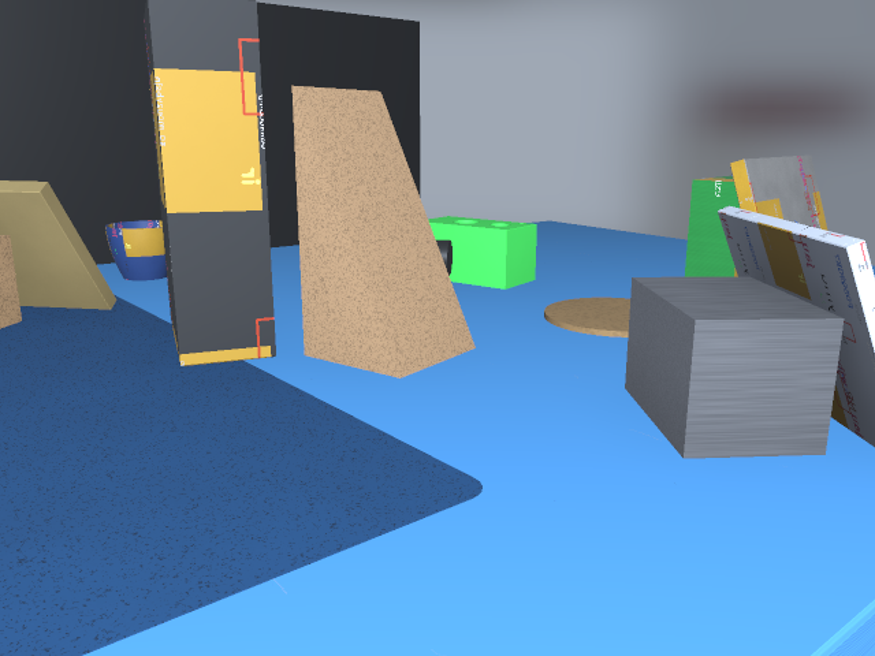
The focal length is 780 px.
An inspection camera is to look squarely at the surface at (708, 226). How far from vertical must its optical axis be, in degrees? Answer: about 90°
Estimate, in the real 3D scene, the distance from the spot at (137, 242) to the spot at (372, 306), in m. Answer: about 0.328 meters
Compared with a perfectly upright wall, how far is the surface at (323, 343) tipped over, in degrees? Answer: about 0°
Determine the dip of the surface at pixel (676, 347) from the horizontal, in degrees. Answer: about 90°
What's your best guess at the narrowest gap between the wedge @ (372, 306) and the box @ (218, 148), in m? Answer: about 0.016 meters
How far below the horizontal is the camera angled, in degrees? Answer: about 15°
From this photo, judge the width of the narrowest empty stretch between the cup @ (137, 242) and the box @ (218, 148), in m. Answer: about 0.145 meters
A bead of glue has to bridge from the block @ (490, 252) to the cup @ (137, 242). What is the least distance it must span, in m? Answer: about 0.208 meters
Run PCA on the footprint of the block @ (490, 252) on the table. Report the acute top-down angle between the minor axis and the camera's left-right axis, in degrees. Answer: about 54°
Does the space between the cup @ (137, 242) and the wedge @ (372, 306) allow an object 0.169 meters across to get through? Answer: yes
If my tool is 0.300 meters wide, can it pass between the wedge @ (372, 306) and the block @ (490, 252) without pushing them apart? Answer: no
